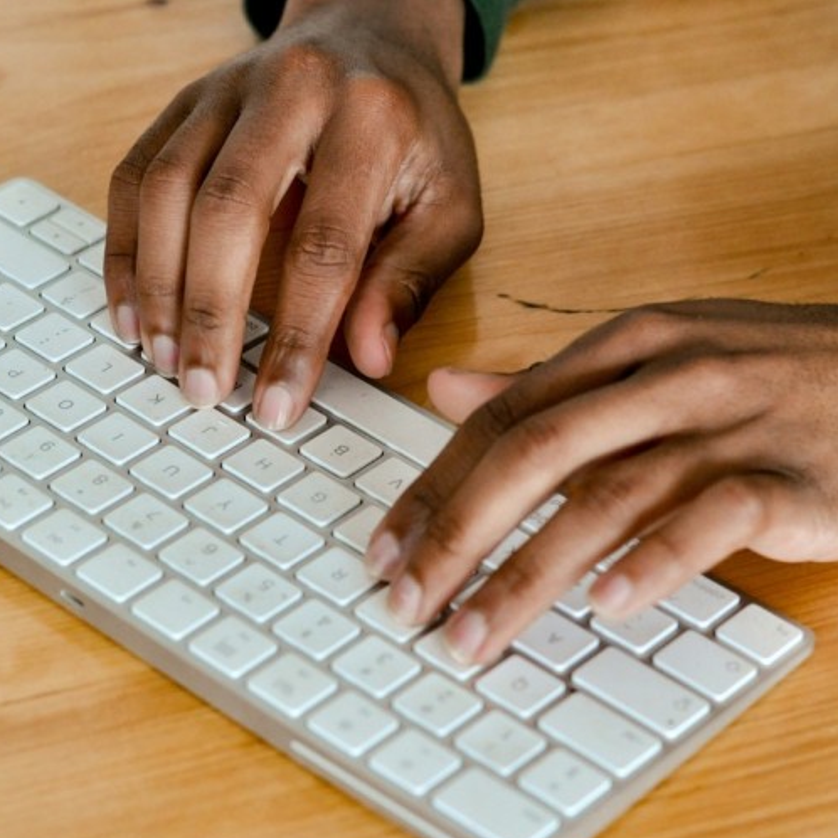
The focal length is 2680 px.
How much distance separates the camera from the keyboard key @ <2, 248>? Give it in centimetres. Reply in plain English.
Close to 77.8cm.
